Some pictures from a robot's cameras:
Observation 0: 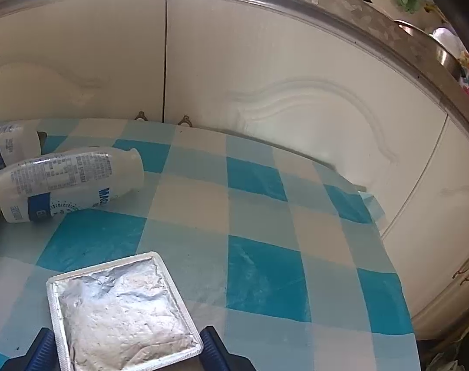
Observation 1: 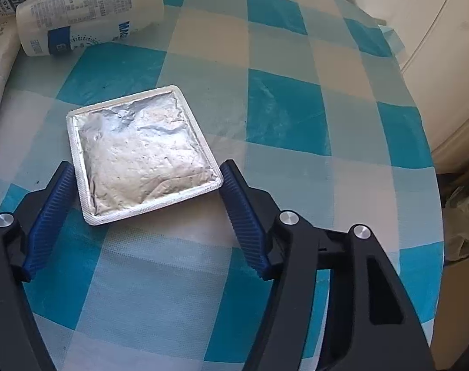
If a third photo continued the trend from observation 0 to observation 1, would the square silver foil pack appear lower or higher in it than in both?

Higher.

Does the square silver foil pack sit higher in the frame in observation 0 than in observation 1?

No.

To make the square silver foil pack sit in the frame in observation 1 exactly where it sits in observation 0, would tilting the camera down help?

No.

